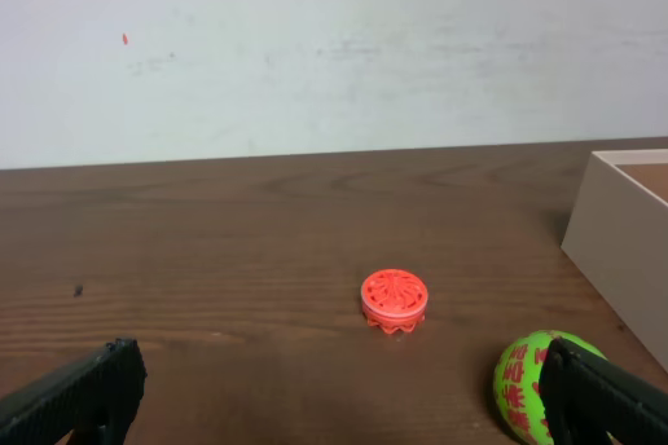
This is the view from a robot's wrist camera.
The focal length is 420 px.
Is the orange disc @ column 392, row 290 less than 10 cm from the gripper's fingertips?
A. No
B. Yes
A
From the wrist cam's point of view, where is the green ball @ column 519, row 365 relative to the gripper's aim, horizontally and vertically?
A. left 10 cm; up 11 cm
B. right 10 cm; down 11 cm
C. right 10 cm; up 11 cm
D. left 10 cm; down 11 cm
B
Quick check: fingertips to the green ball @ column 519, row 365, along the approach axis, how far?
A. 5 cm
B. 10 cm
B
